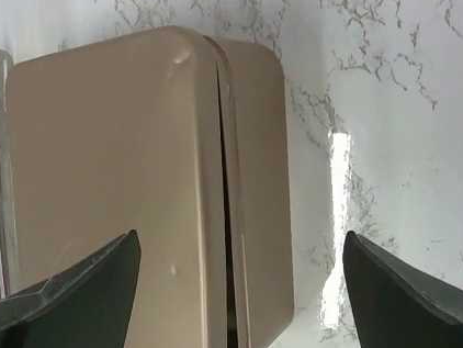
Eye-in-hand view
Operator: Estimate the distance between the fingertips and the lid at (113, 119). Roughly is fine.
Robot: 0.12 m
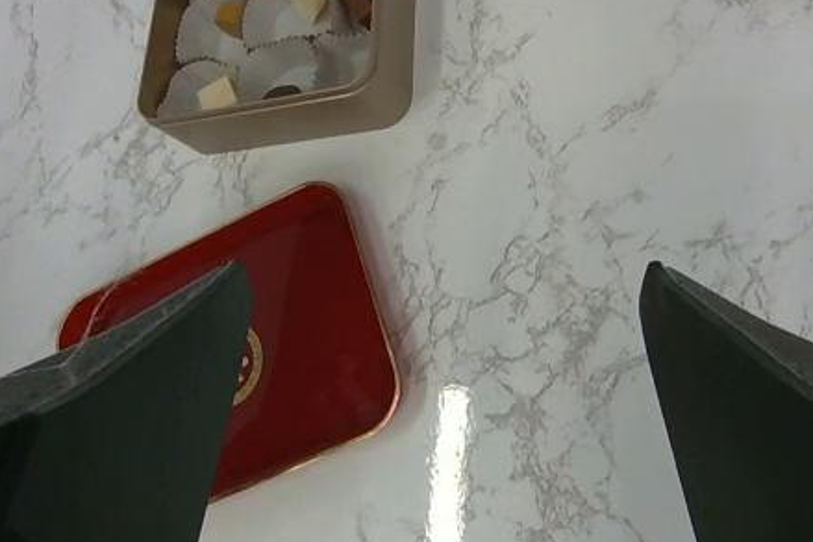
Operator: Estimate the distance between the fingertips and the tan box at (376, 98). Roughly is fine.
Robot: 0.32 m
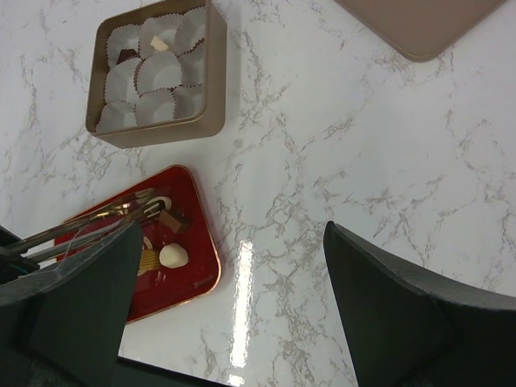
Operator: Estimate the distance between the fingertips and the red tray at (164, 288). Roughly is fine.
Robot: 0.31 m
